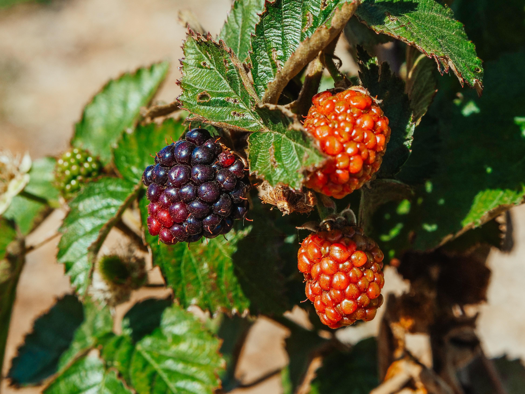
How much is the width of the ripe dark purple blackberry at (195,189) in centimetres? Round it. 2 centimetres
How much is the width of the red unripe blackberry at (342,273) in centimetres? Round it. 2 centimetres
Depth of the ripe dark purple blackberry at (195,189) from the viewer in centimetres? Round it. 14 centimetres
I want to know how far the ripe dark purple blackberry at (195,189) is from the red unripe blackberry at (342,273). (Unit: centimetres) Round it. 3 centimetres
